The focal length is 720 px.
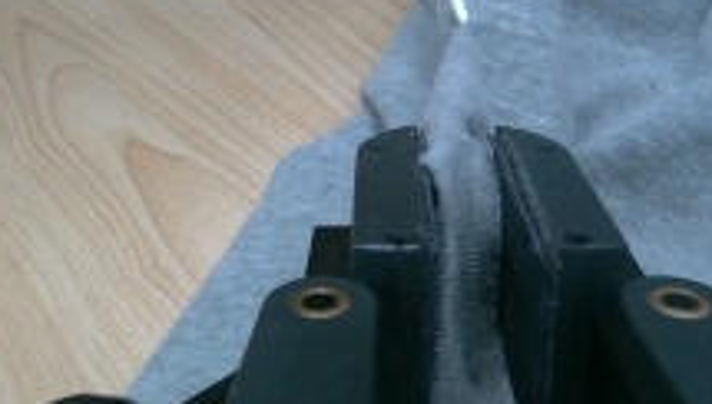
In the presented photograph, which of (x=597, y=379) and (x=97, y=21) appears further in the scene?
(x=97, y=21)

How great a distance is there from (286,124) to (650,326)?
0.499ft

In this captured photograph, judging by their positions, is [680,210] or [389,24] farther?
[389,24]

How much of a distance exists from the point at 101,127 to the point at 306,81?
6.1 cm

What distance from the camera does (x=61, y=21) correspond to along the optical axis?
24.1cm

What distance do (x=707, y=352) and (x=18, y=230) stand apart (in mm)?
179

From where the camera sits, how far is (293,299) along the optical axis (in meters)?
0.07

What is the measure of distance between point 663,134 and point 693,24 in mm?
46

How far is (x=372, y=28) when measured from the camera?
22.5 centimetres

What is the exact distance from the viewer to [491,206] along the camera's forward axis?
0.10 m

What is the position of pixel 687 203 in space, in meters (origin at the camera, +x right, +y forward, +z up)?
(0.082, 0.174, 0.000)

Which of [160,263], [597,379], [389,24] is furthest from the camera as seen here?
[389,24]

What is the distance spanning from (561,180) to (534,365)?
0.077 feet

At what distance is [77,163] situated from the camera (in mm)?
206

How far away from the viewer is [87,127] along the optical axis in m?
0.21

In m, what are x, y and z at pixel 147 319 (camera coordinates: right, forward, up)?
(-0.050, 0.178, -0.028)

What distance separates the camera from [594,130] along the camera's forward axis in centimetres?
18.3

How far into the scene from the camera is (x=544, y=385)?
0.08 m

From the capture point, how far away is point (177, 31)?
0.23 meters

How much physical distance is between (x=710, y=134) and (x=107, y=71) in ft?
0.57

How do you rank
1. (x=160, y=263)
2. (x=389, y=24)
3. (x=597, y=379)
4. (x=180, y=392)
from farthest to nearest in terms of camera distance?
(x=389, y=24)
(x=160, y=263)
(x=180, y=392)
(x=597, y=379)

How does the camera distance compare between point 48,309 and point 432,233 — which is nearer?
point 432,233

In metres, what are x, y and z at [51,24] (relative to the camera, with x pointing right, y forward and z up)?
(-0.101, 0.240, 0.059)
